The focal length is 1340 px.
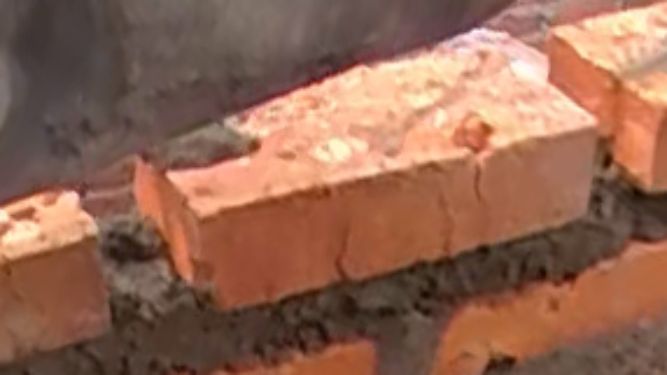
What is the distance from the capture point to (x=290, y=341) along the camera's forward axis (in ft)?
1.674

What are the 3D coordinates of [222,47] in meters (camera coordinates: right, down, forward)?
(-0.028, -0.035, 0.339)

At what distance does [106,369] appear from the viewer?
1.563 feet

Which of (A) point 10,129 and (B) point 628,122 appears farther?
(B) point 628,122

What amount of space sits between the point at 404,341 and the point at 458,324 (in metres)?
0.024

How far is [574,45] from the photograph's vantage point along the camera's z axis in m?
0.609

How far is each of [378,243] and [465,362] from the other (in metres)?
0.083

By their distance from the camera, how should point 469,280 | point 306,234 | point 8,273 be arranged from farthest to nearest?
point 469,280
point 306,234
point 8,273

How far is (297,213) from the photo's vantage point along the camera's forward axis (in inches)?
18.87

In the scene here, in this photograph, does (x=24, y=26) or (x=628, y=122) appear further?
(x=628, y=122)

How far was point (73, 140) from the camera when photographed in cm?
35.0

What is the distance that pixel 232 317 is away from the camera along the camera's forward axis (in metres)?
0.490

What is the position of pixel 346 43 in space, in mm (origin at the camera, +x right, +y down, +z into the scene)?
(3, -38, 356)

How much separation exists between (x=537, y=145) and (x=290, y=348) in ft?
0.410

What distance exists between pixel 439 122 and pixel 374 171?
5.0cm

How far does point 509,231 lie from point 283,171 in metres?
0.101

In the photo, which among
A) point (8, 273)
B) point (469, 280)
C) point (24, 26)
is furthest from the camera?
point (469, 280)

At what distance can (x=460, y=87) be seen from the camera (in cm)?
56.3

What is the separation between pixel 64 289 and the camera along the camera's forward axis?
17.70 inches

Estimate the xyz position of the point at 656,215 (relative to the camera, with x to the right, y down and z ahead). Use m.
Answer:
(0.139, 0.012, 0.577)

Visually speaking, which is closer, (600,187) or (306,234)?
(306,234)

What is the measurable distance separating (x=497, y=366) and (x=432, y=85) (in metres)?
0.121

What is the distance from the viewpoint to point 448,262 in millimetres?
523
